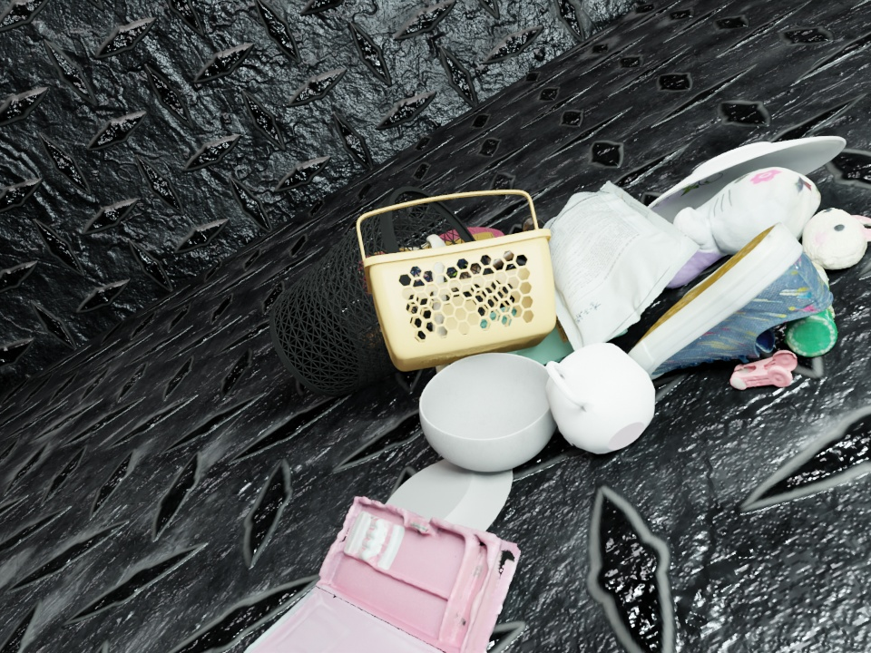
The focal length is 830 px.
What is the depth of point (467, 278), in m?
0.785
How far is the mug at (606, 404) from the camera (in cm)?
70.6
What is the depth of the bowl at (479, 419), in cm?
80.5
